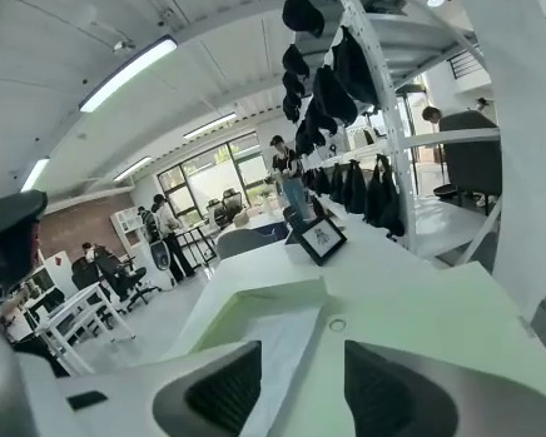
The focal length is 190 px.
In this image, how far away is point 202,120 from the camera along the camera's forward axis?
378.1 cm

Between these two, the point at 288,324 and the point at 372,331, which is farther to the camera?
the point at 288,324

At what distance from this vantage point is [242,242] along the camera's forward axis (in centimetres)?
131.0

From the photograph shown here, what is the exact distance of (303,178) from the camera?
2201 mm

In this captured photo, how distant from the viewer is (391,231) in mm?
526

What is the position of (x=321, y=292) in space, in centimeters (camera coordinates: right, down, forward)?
(9.3, 14.5, 34.3)

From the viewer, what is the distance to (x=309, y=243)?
49.9cm

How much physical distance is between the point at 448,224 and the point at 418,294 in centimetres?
71.0

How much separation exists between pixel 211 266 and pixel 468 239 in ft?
11.217

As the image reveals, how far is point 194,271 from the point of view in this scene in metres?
3.271

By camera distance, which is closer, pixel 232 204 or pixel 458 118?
pixel 458 118

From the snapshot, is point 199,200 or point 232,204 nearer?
point 232,204

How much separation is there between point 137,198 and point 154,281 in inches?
109.26

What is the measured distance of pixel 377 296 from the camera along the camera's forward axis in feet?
0.959

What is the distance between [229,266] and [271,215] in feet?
4.322

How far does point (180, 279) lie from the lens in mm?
3076

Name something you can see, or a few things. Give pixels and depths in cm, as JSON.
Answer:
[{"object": "paper", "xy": [278, 359], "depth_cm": 23.0}]

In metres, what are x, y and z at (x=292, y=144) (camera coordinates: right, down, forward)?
(0.453, -1.868, 4.695)
